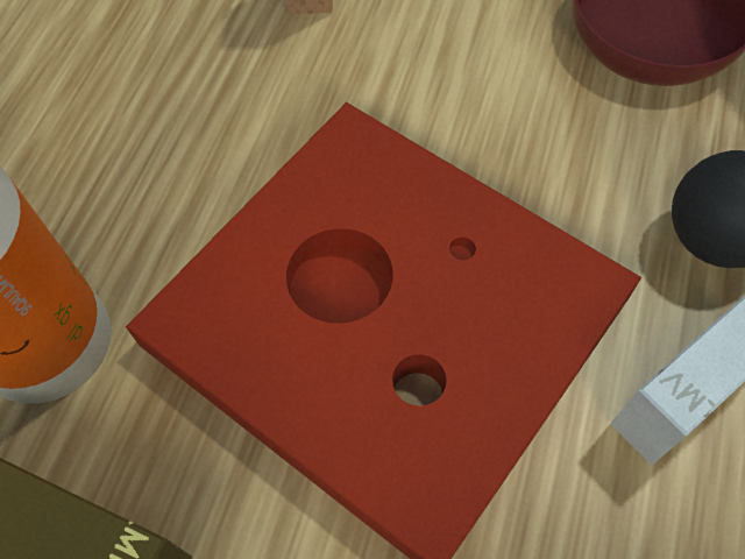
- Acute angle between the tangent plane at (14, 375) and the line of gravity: 0 deg
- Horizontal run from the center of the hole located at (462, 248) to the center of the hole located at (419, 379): 4.9 centimeters
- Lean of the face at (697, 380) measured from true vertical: 90 deg
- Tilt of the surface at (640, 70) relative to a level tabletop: 80 deg
